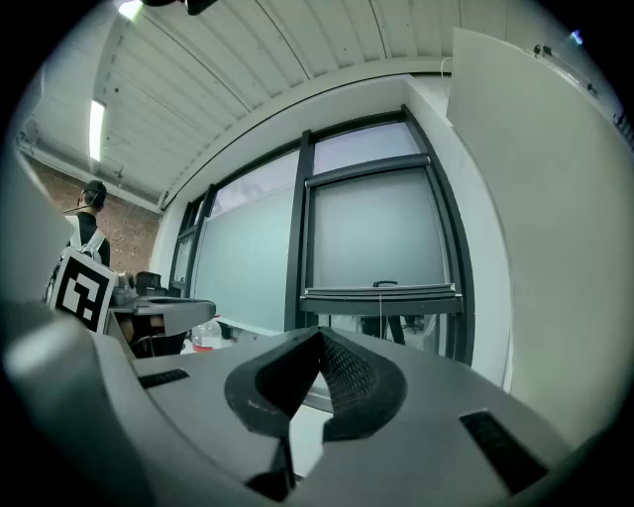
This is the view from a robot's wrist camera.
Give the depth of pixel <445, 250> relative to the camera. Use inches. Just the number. 24.9
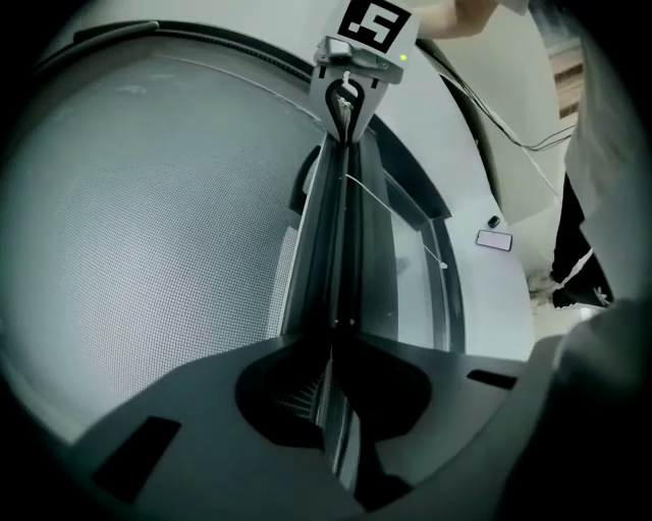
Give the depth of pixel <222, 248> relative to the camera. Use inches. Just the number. 5.8
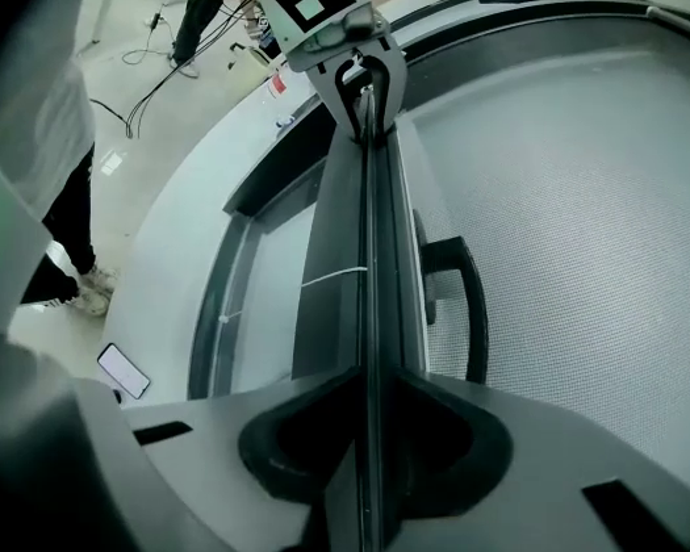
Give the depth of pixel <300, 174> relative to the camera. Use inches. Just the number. 22.1
